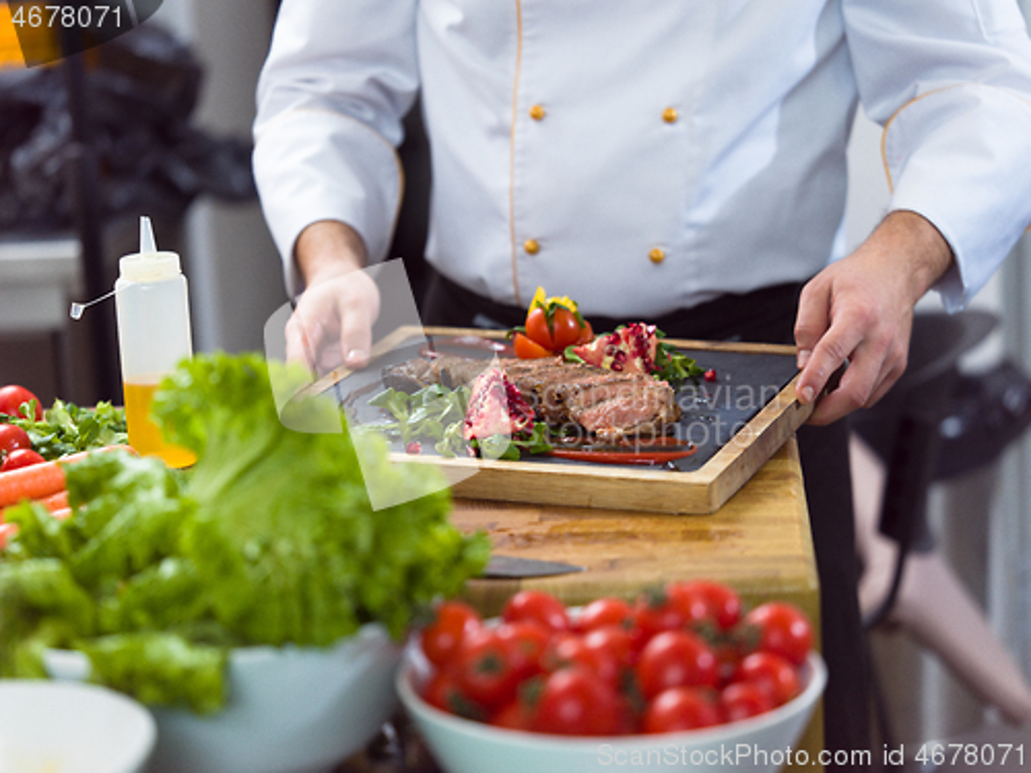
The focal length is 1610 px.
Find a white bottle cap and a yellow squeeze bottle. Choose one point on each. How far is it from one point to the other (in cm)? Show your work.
White bottle cap: at (149, 260), depth ≈ 113.5 cm
Yellow squeeze bottle: at (151, 339), depth ≈ 115.4 cm
Offset in the image plane ≈ 5.5 cm
Depth offset = 115.4 − 113.5 = 1.9 cm
Straight-line distance = √(offset in the image plane² + depth offset²) = √(5.5² + 1.9²) = 5.8 cm
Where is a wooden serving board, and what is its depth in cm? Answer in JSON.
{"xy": [629, 481], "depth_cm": 112.5}
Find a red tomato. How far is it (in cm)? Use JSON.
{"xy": [675, 662], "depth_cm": 81.9}
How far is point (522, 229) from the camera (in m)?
1.506
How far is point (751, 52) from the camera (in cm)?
142.5
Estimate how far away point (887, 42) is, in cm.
143.8
